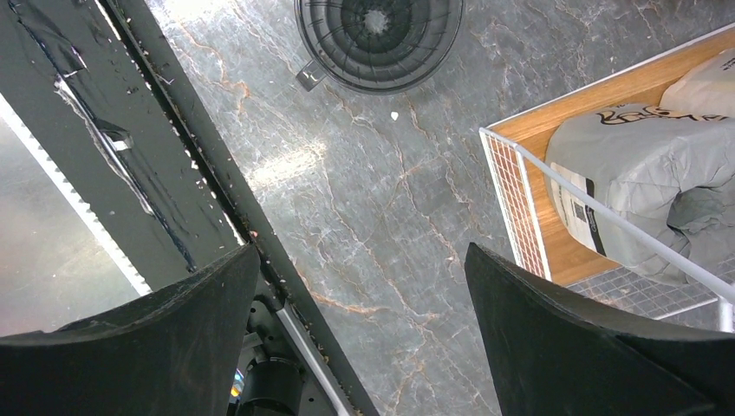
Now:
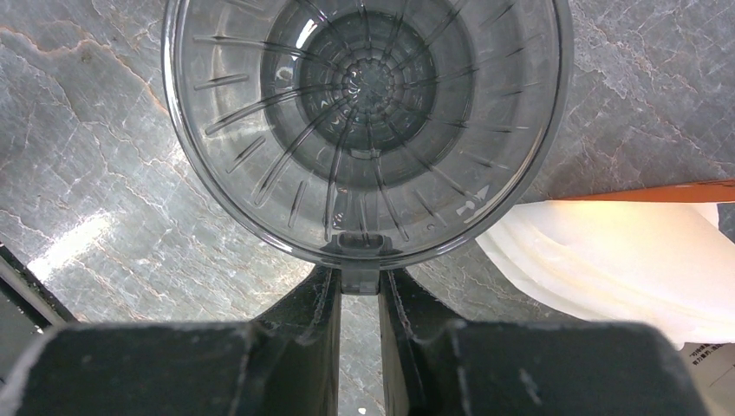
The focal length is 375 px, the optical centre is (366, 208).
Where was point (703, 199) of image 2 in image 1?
out of view
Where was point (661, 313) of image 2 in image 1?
out of view
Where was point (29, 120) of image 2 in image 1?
out of view
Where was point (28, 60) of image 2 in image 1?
out of view
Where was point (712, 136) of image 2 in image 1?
out of view
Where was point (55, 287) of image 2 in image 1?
out of view
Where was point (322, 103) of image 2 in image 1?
out of view
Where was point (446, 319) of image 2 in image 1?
on the gripper
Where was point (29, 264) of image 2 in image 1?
out of view
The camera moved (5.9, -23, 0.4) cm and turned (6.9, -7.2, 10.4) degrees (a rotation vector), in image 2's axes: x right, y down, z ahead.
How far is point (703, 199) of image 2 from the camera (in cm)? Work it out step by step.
In image 1: out of view, so can't triangulate
Depth ≈ 19.1 cm
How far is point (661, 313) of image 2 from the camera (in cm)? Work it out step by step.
In image 1: out of view, so can't triangulate
Depth ≈ 19.4 cm
